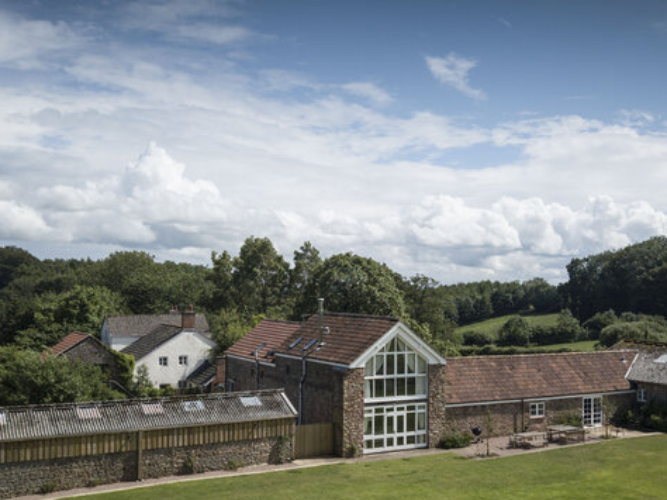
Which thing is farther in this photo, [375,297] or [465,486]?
[375,297]

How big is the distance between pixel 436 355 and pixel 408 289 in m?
30.4

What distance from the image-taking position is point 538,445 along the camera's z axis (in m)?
28.7

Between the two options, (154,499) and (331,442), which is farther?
(331,442)

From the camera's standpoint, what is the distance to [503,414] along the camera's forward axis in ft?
101

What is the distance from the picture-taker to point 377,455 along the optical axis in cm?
2736

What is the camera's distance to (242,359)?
37.6 meters

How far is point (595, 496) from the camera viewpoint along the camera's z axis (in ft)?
66.7

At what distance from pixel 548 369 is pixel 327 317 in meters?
12.3

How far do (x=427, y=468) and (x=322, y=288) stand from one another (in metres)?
28.0

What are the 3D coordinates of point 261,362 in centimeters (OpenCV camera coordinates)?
(-397, 630, 3495)

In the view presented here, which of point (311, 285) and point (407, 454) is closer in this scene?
point (407, 454)

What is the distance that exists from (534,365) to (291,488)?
17.0 m

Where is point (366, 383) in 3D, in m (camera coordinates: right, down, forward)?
(1.48, 5.95, 27.62)

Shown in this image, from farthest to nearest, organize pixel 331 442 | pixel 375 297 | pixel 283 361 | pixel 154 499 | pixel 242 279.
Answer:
pixel 242 279 → pixel 375 297 → pixel 283 361 → pixel 331 442 → pixel 154 499

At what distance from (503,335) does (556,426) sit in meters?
46.6

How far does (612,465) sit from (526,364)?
30.4 feet

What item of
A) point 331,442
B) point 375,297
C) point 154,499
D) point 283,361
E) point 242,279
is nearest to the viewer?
point 154,499

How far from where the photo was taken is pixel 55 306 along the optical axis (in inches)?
2307

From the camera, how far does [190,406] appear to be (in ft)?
83.9

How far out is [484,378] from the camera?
103 feet

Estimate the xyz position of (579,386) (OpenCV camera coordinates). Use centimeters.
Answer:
(1316, 735, 3291)

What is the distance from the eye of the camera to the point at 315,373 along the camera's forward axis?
29.5 m
